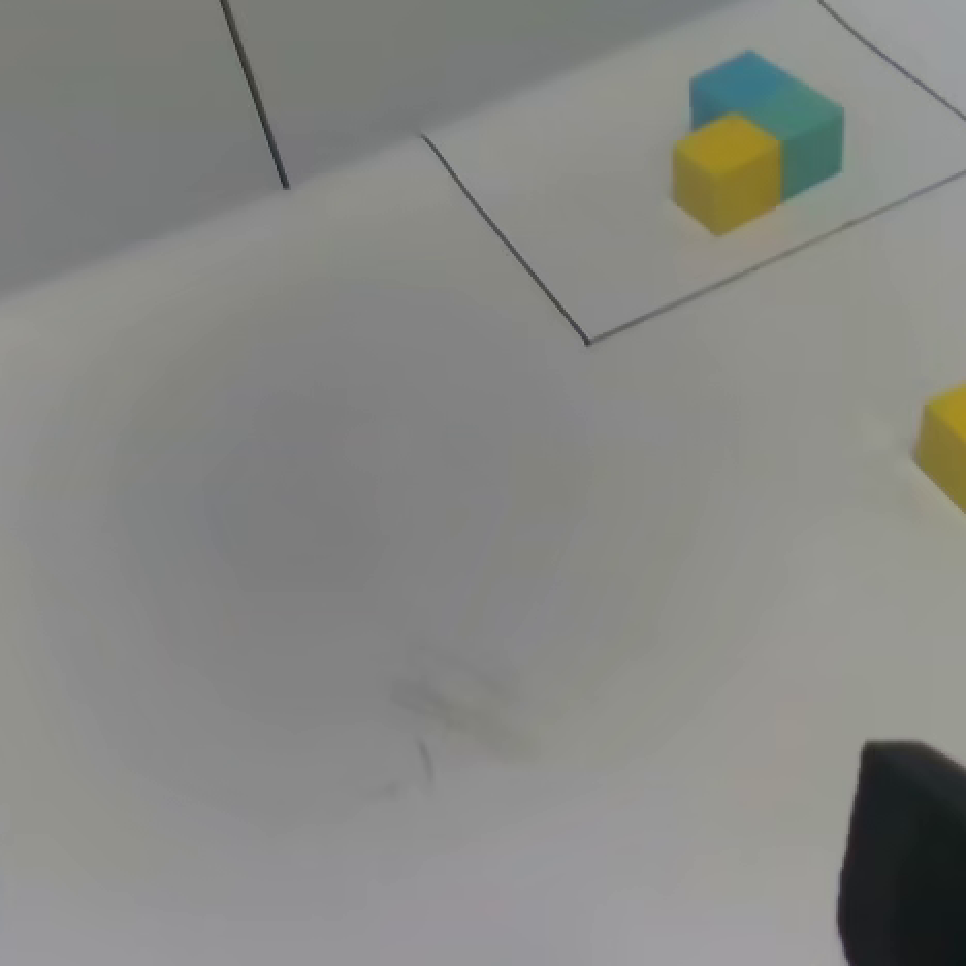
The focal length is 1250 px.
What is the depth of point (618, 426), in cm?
53.0
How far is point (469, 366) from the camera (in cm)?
57.2
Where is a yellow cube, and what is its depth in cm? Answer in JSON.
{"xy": [725, 162], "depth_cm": 57.8}
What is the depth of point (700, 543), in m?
0.483
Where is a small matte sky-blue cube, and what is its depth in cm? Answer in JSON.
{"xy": [739, 83], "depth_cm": 61.2}
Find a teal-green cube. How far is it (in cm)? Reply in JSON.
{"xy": [795, 114], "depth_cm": 59.3}
